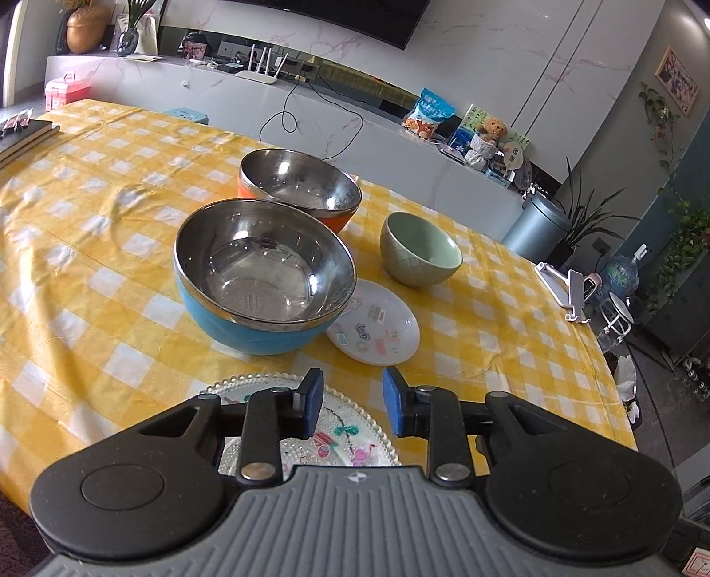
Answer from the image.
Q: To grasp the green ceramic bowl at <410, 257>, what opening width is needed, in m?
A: 0.082 meters
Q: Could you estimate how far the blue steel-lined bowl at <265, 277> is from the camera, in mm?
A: 226 millimeters
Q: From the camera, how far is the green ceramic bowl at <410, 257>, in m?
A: 0.307 meters
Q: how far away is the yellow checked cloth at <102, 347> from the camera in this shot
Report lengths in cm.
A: 17.3 centimeters
